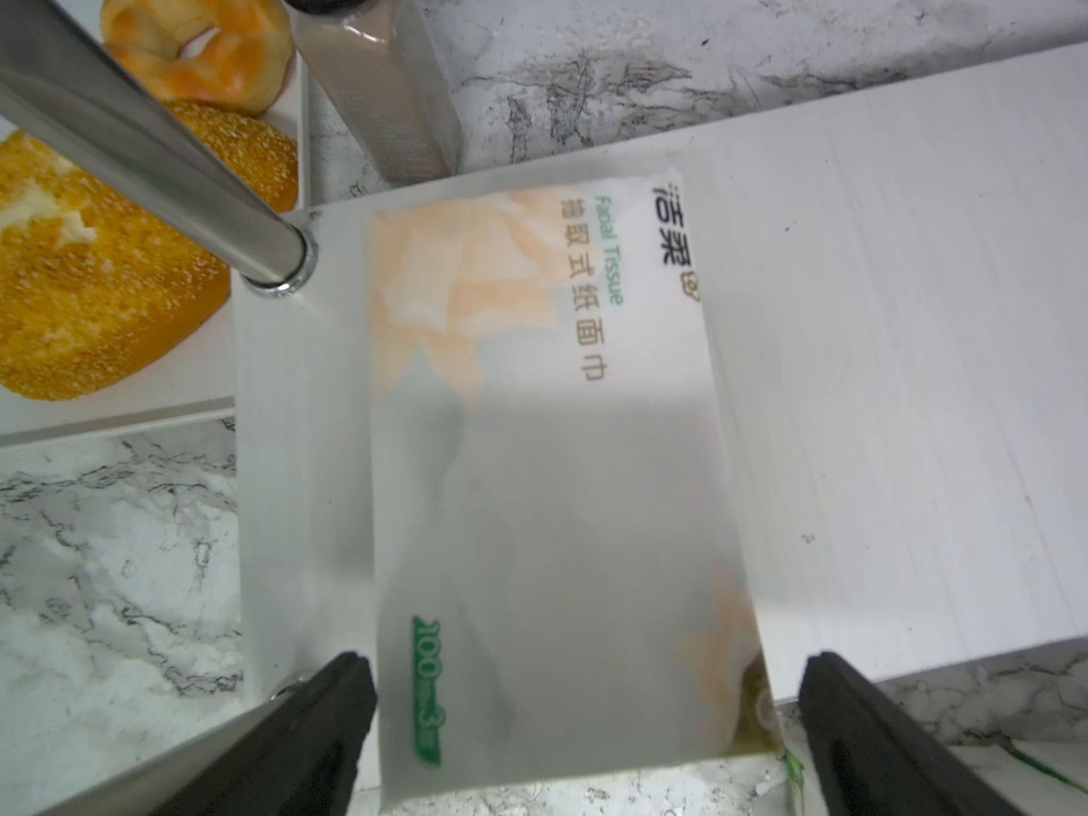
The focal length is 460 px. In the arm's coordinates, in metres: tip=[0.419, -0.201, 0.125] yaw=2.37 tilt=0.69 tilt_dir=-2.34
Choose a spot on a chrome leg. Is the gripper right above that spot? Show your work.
Chrome leg: at (193, 175)
Spot straight below the gripper: (576, 673)
Offset right in the picture ≈ -0.103 m
Offset up in the picture ≈ 0.116 m
Picture right, in the arm's axes = (cos(yaw), sin(yaw)) = (cos(2.37), sin(2.37)) = (-0.717, 0.697)
Picture up, in the arm's axes = (-sin(yaw), cos(yaw)) = (-0.697, -0.717)
Move = offset right · picture right + offset up · picture up = -0.103 · (-0.717, 0.697) + 0.116 · (-0.697, -0.717) = (-0.007, -0.155) m
New position = tip + move = (0.419, -0.201) + (-0.007, -0.155) = (0.412, -0.356) m
Distance to move = √((-0.007)² + (-0.155)²) = 0.155 m
Lined up (within 0.02 m)? 0.155 ≥ 0.02, so no
